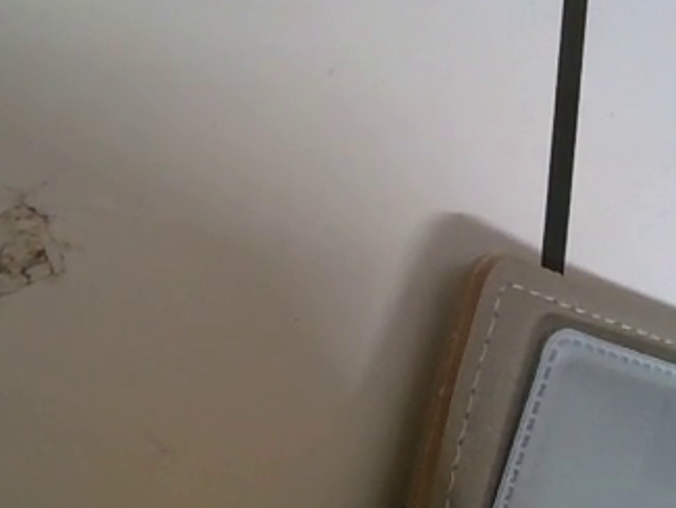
<question>Estimate the true distance between the tan-backed cover near column 475, row 415 and the point at column 61, row 98.</question>
<answer>5.4 cm</answer>
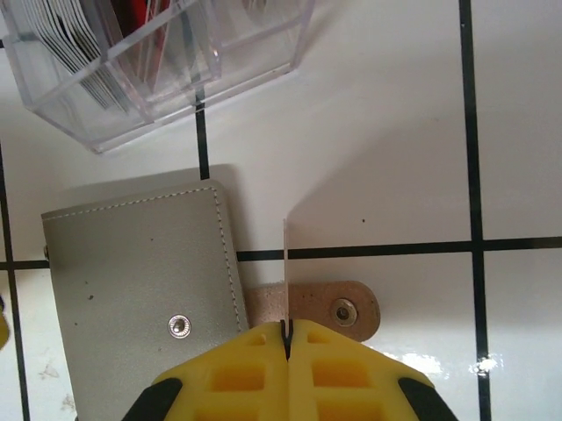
<question>Estimate the true distance between the point at column 227, row 262 and the point at column 16, row 317.</question>
<answer>11.3 cm</answer>
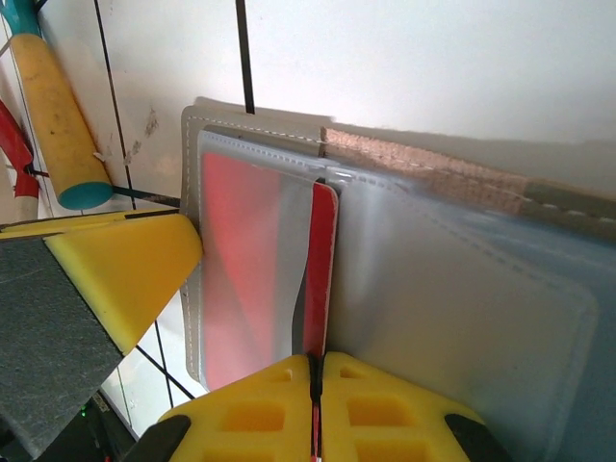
<question>Estimate the true distance between the red card near column 322, row 261 and the point at column 408, row 173.</question>
<answer>2.8 cm</answer>
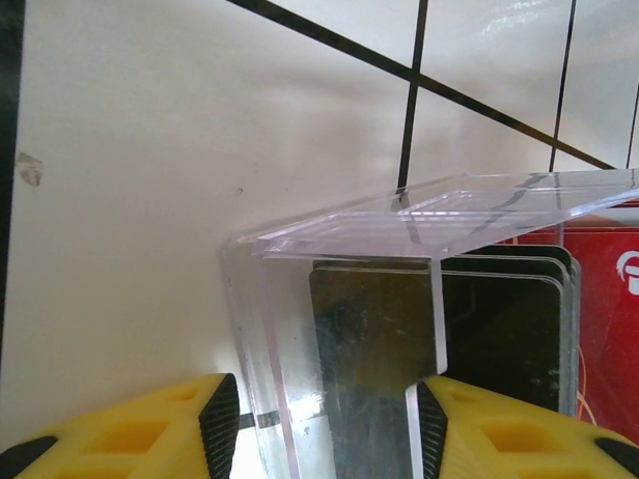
<question>Estimate the true distance between the point at column 341, row 368 and the point at column 162, row 91.</question>
<answer>7.4 cm</answer>
